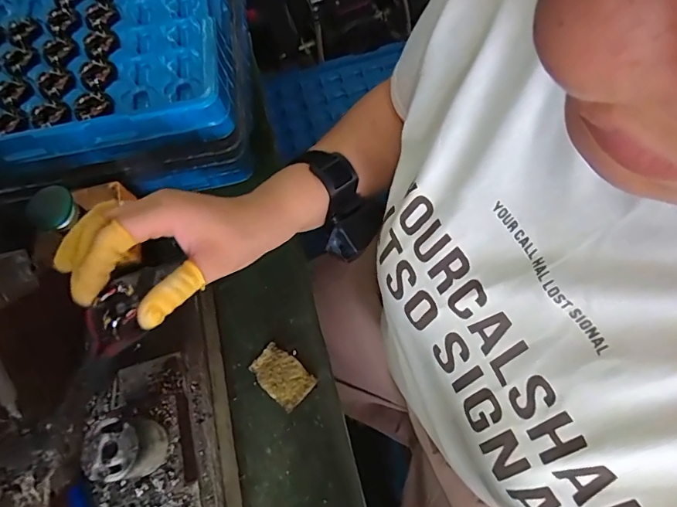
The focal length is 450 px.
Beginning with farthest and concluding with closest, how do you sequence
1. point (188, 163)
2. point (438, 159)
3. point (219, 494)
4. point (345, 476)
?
1. point (188, 163)
2. point (345, 476)
3. point (219, 494)
4. point (438, 159)

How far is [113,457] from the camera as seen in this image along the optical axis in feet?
0.85

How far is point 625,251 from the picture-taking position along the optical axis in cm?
19.9

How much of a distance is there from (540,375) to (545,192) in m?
0.10

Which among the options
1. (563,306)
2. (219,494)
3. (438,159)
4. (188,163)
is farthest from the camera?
(188,163)

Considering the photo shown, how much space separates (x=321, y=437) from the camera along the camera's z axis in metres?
0.36

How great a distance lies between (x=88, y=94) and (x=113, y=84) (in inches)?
0.89

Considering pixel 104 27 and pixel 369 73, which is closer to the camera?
pixel 104 27

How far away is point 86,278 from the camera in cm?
27.9

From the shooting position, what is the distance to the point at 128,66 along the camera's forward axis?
1.350 ft

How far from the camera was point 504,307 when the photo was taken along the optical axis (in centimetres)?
25.6

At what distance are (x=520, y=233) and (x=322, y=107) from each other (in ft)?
2.05

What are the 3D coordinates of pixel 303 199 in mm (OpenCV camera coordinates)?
(-28, -43, 356)

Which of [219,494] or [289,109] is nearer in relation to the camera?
[219,494]

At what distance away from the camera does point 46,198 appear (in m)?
0.36

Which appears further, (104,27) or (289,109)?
(289,109)

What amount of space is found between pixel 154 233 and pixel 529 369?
24.1cm

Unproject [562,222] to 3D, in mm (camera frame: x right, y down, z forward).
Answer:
(111, -16, 225)

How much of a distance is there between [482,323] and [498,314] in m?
0.01

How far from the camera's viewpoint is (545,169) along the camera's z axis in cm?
22.7

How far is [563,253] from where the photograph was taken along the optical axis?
226 millimetres

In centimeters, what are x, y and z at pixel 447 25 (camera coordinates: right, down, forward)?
(6.4, -13.3, 26.5)

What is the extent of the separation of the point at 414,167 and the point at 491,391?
0.521 feet
